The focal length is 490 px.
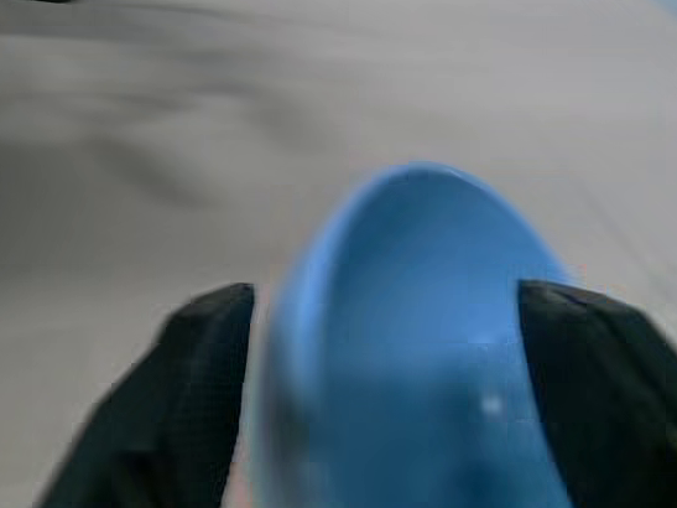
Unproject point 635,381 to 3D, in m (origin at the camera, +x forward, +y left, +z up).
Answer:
(0.064, -0.039, -0.017)

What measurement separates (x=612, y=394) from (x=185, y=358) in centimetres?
5.9

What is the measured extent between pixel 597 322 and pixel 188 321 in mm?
64

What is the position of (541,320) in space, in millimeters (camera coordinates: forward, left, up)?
(89, -37, -12)

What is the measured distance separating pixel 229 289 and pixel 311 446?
0.113ft

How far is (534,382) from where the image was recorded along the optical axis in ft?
0.308

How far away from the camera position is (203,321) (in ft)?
0.257

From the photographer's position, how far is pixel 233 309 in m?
0.088

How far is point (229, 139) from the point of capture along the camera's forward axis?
271 mm

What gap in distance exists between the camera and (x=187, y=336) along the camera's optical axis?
7.5 cm

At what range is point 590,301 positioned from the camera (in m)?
0.081

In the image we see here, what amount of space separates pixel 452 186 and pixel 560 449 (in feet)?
0.335

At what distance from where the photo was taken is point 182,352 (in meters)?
0.071

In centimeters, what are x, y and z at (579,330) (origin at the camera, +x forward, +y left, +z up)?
(7.4, -3.7, -1.2)

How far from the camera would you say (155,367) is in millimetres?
70

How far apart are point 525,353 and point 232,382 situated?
5.8 cm

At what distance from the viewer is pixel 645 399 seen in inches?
2.44
